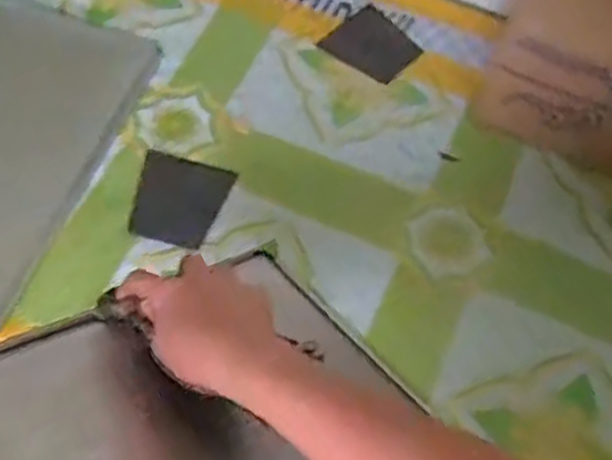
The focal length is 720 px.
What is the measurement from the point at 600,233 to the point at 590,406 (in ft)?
0.632

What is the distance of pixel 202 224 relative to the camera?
703 mm

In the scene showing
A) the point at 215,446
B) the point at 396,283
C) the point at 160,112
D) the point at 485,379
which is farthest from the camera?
the point at 160,112

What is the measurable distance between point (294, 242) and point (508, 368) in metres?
0.229

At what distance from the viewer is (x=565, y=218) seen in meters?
0.758

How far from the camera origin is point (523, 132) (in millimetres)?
762

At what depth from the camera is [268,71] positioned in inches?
32.33

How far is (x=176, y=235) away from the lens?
69.3 cm

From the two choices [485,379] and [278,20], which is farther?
[278,20]

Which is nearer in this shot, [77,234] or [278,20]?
[77,234]

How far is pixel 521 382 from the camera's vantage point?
0.633 metres

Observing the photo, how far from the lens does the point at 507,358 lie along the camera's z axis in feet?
2.097

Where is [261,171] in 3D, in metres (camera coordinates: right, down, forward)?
(-0.045, -0.059, 0.728)

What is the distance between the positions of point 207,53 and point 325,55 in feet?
0.456

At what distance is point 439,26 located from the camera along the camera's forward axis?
0.849 meters

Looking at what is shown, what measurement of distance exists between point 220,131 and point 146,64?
12.5 centimetres

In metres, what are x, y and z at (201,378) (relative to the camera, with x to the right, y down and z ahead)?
(-0.068, 0.097, 0.467)

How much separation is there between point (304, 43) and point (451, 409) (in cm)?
44.7

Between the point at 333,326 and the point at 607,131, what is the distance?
1.082 feet

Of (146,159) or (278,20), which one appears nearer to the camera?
(146,159)

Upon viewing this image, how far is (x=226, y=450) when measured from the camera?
528 mm

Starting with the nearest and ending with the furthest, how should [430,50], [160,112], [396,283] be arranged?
1. [396,283]
2. [160,112]
3. [430,50]

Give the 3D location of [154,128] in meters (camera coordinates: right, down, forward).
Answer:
(-0.161, -0.108, 0.764)
